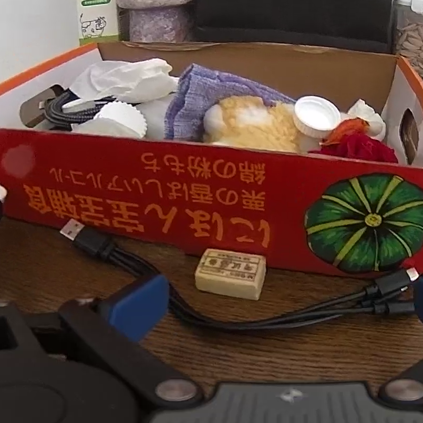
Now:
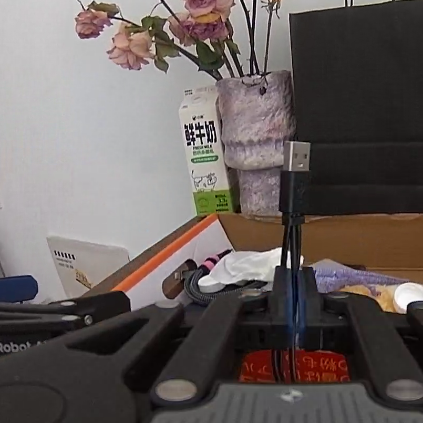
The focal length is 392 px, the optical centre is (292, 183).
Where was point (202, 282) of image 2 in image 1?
[67, 105]
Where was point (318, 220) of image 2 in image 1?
[211, 47]
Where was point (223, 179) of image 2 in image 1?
[113, 23]
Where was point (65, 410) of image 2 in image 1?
on the gripper
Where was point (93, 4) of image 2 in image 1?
out of view
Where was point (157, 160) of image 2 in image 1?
[48, 14]
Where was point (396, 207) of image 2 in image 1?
hidden
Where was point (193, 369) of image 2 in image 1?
on the gripper
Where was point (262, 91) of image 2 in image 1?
out of view
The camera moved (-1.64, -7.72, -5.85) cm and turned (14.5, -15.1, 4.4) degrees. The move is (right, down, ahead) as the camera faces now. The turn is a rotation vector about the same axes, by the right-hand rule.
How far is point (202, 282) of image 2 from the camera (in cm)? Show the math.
In image 1: (67, 105)
Lens distortion: too large to triangulate
Depth ~ 39.0 cm
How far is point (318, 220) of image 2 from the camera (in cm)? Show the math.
In image 1: (211, 47)
Lens distortion: too large to triangulate
Depth ~ 45.6 cm
